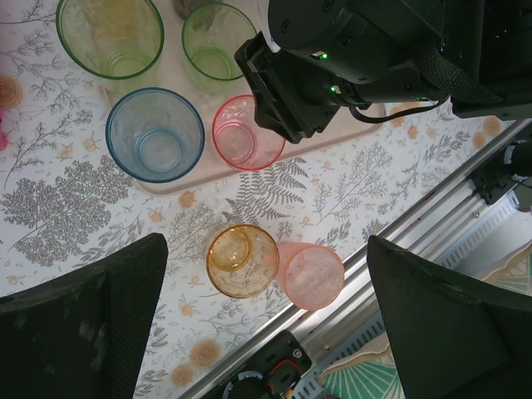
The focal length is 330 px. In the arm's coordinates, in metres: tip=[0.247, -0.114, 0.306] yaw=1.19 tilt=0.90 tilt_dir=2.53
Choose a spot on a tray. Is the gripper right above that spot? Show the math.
Tray: at (344, 128)
Where the gripper would land: (206, 213)
Offset right in the picture ≈ 0.206 m
Offset up in the picture ≈ 0.126 m
Picture right, in the arm's axes = (cos(yaw), sin(yaw)) = (cos(1.19), sin(1.19)) = (0.372, 0.928)
Picture up, in the arm's axes = (-sin(yaw), cos(yaw)) = (-0.928, 0.372)
Move = offset right × picture right + offset up × picture up = 0.206 × (0.372, 0.928) + 0.126 × (-0.928, 0.372) = (-0.040, 0.238) m
Goal = tip + move = (0.247, -0.114) + (-0.040, 0.238) = (0.207, 0.124) m
Length of the move = √((-0.040)² + 0.238²) = 0.241 m
Lined up (within 0.02 m)? 0.241 ≥ 0.02, so no
